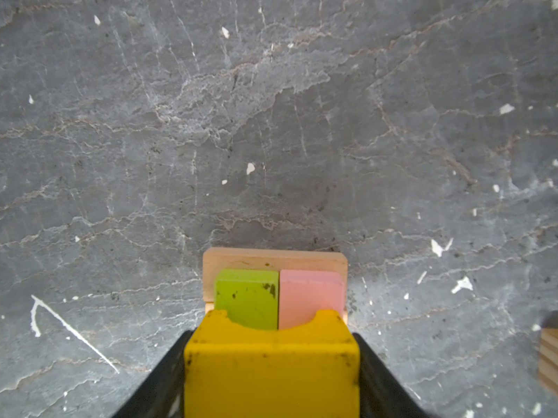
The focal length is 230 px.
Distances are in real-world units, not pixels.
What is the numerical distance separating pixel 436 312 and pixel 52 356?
235 millimetres

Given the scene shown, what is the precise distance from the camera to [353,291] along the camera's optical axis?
0.134 meters

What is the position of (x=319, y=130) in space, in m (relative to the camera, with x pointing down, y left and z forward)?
(-0.040, -0.022, 0.128)

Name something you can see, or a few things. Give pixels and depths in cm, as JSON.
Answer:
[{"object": "pink block", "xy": [310, 296], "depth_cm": 10.5}, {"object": "yellow block", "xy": [271, 365], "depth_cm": 7.5}, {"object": "lime block", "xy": [246, 302], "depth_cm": 10.6}]

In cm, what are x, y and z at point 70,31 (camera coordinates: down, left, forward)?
(-9.4, 11.7, 12.9)

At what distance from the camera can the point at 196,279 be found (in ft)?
0.449

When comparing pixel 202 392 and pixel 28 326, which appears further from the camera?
pixel 28 326

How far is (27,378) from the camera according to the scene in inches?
5.75

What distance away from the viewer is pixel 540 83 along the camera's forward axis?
12.3cm

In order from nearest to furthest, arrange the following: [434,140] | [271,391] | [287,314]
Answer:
[271,391], [287,314], [434,140]

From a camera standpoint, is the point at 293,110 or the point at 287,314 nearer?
the point at 287,314

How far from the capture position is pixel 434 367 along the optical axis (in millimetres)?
136

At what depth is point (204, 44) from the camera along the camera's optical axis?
127 millimetres

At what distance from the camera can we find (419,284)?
132mm

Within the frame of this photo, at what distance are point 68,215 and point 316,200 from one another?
0.480 feet

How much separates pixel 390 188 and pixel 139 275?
152 mm

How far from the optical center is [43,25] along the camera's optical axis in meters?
0.129

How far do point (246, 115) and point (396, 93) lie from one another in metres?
0.081
